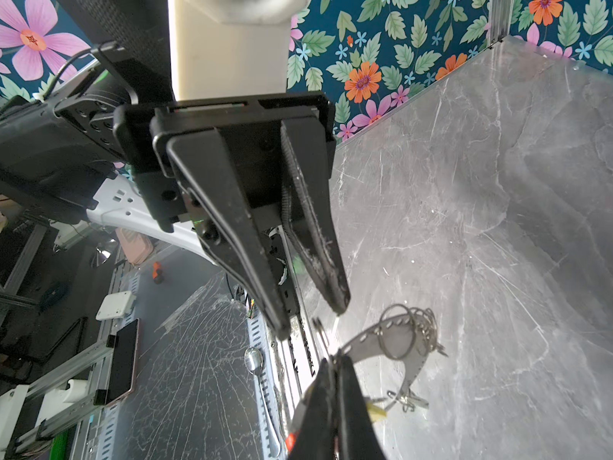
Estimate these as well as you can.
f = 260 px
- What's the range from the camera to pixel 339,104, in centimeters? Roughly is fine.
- Looks like 69cm.
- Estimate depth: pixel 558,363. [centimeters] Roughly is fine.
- Close to 30cm.
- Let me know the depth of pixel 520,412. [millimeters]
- It's 300mm away.
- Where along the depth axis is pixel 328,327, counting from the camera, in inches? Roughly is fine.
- The camera is 19in from pixel 328,327.
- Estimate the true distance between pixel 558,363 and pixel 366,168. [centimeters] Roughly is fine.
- ~46cm
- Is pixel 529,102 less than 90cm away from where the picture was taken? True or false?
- true
